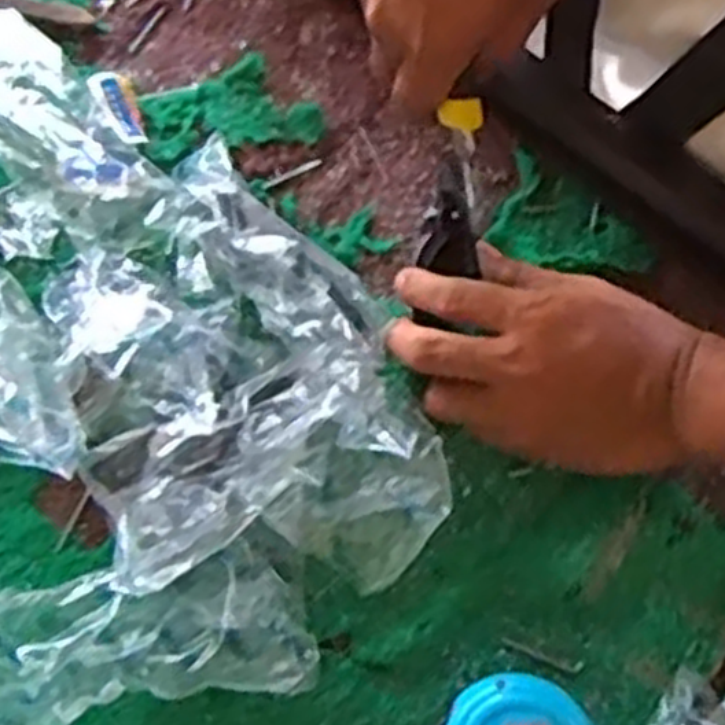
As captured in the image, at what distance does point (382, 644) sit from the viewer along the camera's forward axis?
0.493m

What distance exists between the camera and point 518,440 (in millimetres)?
502

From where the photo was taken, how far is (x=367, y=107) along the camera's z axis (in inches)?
22.58

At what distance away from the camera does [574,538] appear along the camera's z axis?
0.504m

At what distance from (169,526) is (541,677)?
0.589 ft

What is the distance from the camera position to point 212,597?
0.495 m

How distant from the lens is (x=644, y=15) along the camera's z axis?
19.88 inches

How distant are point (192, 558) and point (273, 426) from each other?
0.070m

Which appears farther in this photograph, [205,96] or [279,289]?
[205,96]

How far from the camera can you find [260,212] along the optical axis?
0.514 meters

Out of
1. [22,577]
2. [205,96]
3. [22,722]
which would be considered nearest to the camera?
[22,722]

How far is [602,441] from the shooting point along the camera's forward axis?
0.504 meters

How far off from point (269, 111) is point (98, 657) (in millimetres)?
291

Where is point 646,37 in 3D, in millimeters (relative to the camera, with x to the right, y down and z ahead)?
(140, -160, 512)

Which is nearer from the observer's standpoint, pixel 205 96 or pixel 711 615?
pixel 711 615

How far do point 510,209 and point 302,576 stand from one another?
0.213 meters

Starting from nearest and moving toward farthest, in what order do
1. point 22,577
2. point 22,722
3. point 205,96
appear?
point 22,722 < point 22,577 < point 205,96

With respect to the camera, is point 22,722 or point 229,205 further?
point 229,205

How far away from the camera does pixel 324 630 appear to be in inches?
19.50

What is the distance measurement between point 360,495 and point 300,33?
0.267 meters

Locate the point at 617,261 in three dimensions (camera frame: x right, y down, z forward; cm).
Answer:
(13.1, -5.2, 54.3)

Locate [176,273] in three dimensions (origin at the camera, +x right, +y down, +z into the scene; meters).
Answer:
(-0.097, -0.046, 0.550)

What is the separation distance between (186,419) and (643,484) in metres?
0.217
